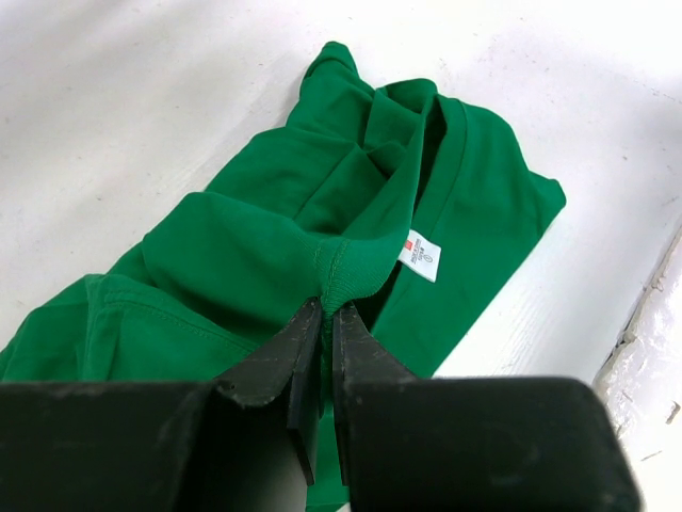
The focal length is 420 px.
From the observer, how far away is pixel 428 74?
14.84 inches

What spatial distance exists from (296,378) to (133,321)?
0.175 meters

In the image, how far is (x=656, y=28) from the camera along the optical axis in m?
0.430

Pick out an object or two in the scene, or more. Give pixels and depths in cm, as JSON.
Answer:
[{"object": "t-shirt", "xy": [266, 235], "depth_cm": 22.7}]

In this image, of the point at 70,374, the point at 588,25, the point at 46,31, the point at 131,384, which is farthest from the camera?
the point at 588,25

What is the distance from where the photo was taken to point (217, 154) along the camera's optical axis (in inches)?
12.94

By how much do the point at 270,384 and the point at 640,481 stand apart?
0.326 m

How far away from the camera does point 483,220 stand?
299 millimetres

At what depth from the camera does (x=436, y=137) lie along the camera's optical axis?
288 mm

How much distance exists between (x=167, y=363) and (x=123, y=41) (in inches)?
11.52

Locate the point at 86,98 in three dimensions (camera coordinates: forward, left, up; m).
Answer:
(0.331, 0.207, 0.131)

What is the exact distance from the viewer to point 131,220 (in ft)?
0.998

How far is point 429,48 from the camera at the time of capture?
0.387 meters

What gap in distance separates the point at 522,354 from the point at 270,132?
0.245m

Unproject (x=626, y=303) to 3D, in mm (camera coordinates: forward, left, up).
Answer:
(327, -223, -33)

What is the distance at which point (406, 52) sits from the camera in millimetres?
382

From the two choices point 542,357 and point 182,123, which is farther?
point 182,123

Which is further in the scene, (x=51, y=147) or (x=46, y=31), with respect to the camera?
(x=46, y=31)
